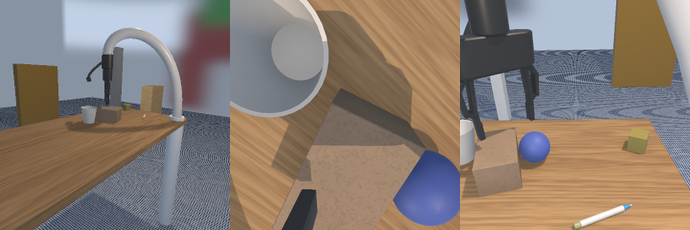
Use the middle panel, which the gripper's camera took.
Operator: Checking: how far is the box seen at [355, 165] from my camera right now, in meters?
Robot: 0.159 meters
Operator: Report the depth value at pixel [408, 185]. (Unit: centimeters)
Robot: 17.3 centimeters
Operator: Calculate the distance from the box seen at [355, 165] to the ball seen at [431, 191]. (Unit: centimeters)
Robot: 6.8 centimeters
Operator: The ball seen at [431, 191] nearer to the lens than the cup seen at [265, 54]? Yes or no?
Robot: Yes
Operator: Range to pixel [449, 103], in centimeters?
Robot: 20.6 centimeters
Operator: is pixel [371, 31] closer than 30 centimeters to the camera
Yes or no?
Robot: Yes
